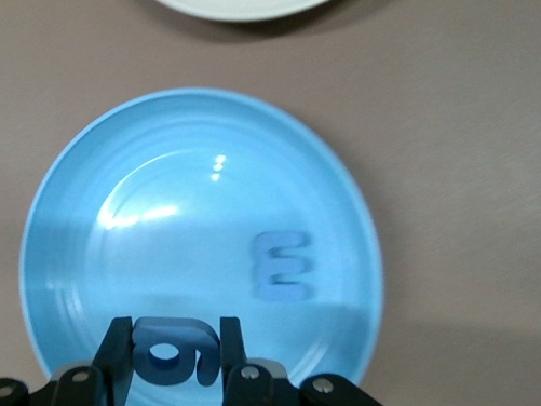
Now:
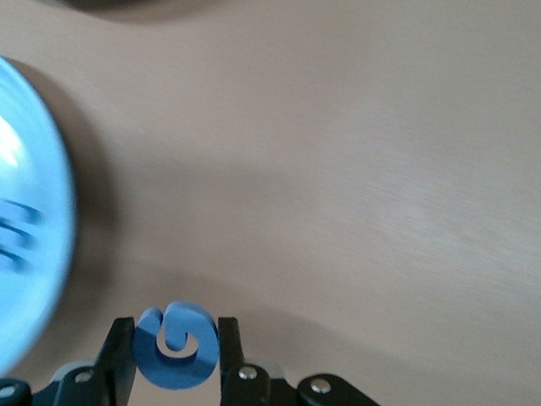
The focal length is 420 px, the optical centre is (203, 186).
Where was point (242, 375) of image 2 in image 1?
on the gripper
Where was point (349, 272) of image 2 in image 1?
out of view
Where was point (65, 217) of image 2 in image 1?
[363, 222]
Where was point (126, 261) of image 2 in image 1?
[420, 252]
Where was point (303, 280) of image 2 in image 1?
out of view
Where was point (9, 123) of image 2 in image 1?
[253, 159]
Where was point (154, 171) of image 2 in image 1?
[416, 155]
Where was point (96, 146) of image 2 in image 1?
[345, 152]
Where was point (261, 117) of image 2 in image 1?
[511, 66]
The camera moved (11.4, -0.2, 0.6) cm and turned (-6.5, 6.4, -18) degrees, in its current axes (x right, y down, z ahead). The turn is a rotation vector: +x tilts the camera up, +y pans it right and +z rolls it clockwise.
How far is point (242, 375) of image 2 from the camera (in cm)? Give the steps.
In image 1: it moves with the camera, so can't triangulate
Depth: about 11.5 cm
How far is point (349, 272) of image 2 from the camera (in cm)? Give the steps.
In image 1: out of view, so can't triangulate
Depth: about 20.0 cm
